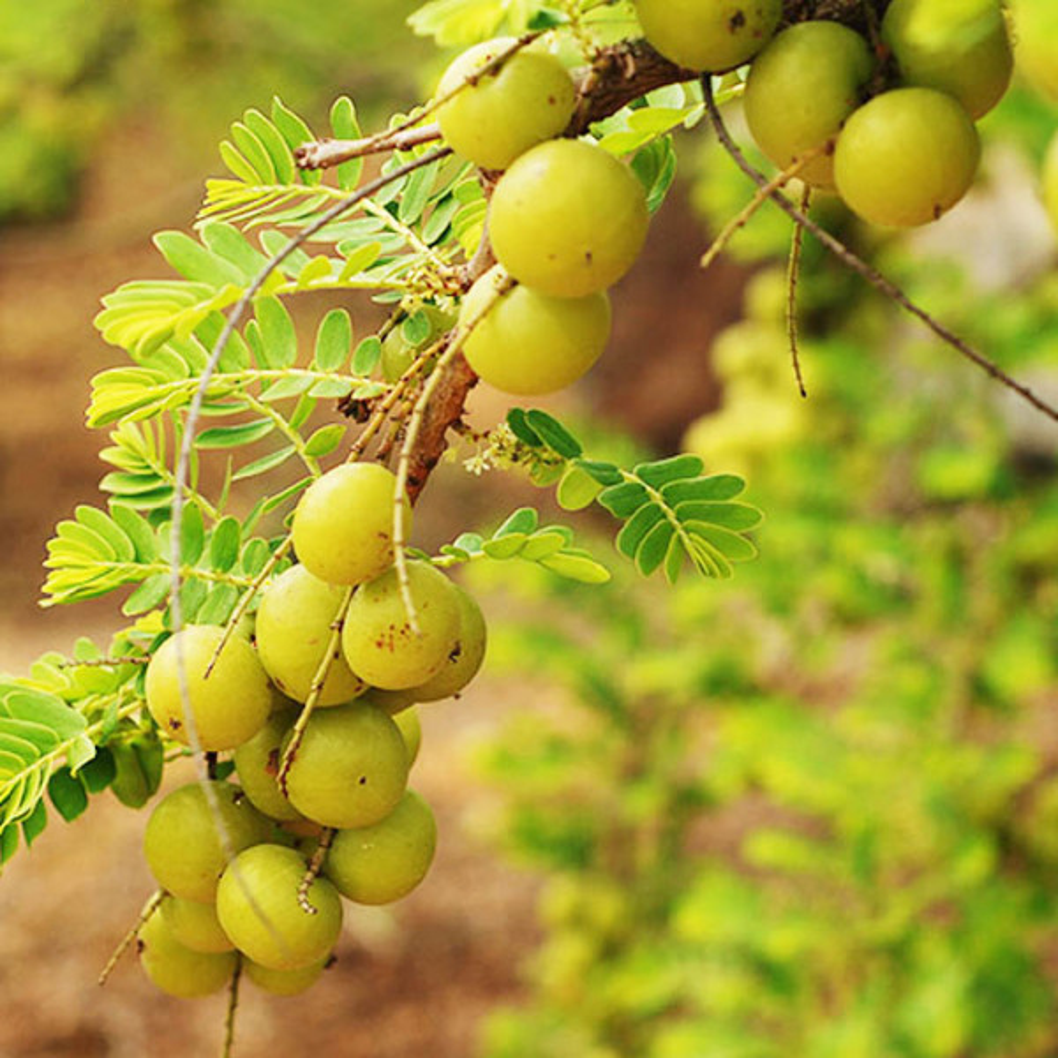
how far away is the cluster of amla fruit at x=304, y=750 from the camera in this shot
Measure in mm. Just the number.
462

What depth does the camera see the surface at x=261, y=822 at? Measure in mm. Just the number.
490

Hey, which is nearer the camera, the fruit stem at x=794, y=293 or the surface at x=293, y=385?
fruit stem at x=794, y=293

